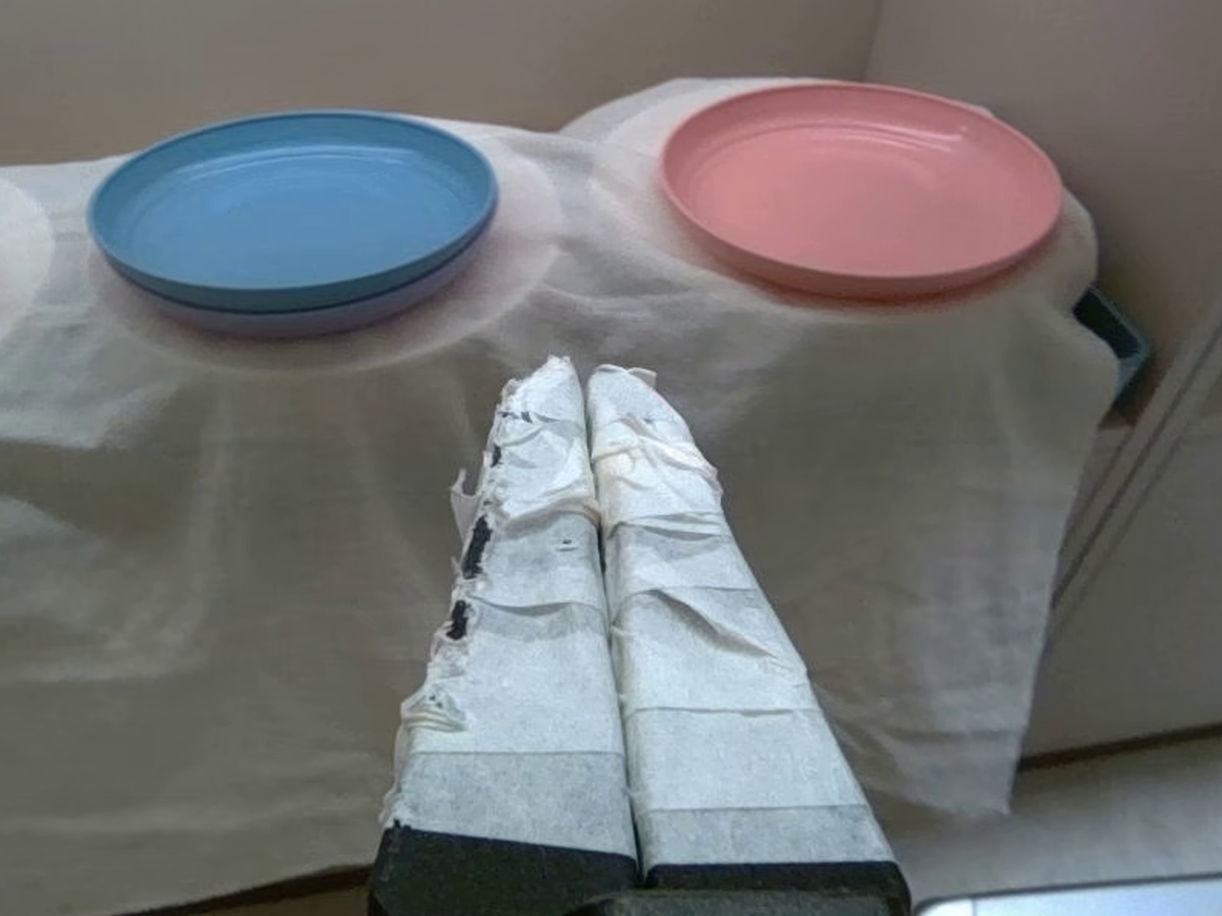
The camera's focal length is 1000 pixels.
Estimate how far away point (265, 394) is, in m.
0.428
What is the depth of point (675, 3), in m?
0.679
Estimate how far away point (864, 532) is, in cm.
49.5
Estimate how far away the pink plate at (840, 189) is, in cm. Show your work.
Actual span ≈ 19.2 cm
Opposite edges: (663, 177), (1059, 205)
Span in pixels = √((1059 - 663)² + (205 - 177)²) = 397 px
Distance from the camera = focal length × actual span / span in pixels = 1000 × 19.2 / 397 = 48.4 cm
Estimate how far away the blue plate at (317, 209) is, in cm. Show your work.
Actual span ≈ 19.3 cm
Opposite edges: (94, 234), (496, 190)
Span in pixels = √((496 - 94)² + (234 - 190)²) = 404 px
Distance from the camera = focal length × actual span / span in pixels = 1000 × 19.3 / 404 = 47.8 cm
